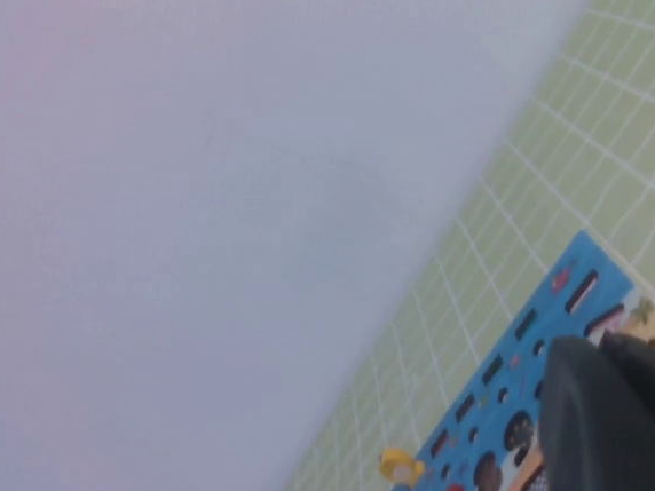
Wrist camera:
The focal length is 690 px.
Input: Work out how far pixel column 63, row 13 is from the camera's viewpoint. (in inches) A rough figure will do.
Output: about 25in
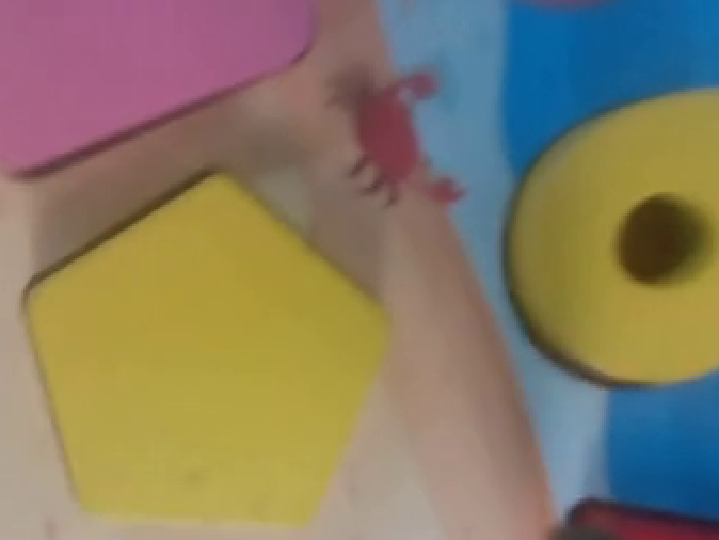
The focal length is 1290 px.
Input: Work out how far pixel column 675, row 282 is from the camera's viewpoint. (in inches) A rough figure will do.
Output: about 6in
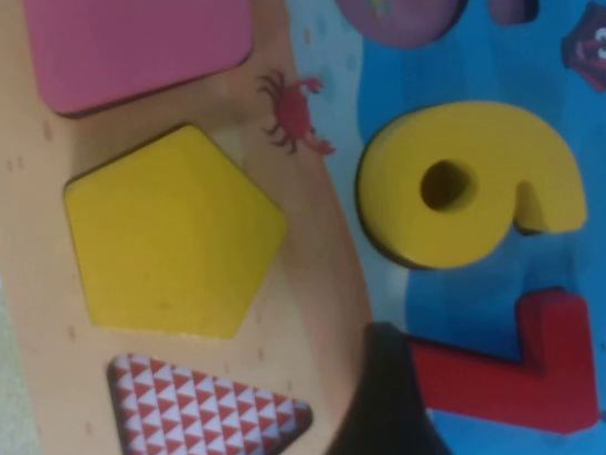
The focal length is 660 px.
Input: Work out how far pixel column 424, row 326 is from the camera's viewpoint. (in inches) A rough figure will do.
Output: about 5in
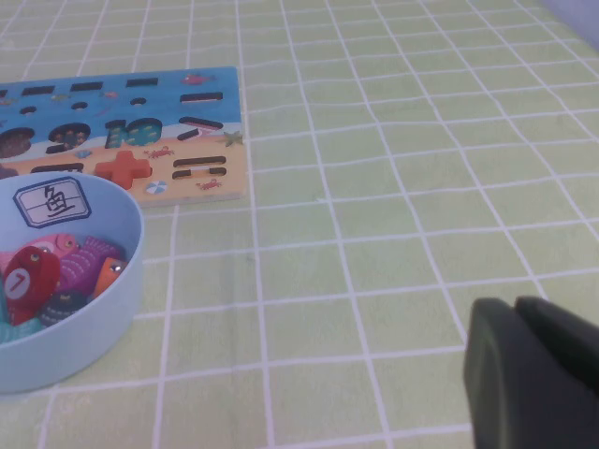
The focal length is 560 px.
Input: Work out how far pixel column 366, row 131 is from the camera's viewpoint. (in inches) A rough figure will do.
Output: about 16in
